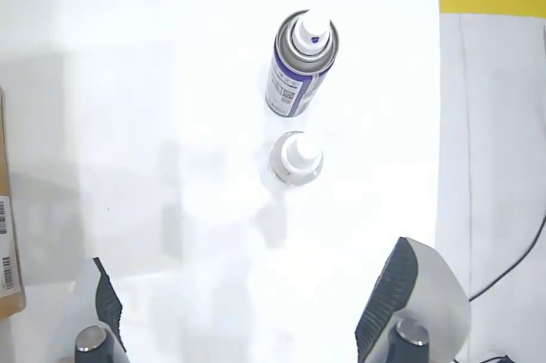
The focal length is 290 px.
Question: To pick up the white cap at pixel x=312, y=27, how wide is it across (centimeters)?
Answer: approximately 2.3 cm

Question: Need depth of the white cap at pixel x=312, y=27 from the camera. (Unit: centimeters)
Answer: approximately 17.1 cm

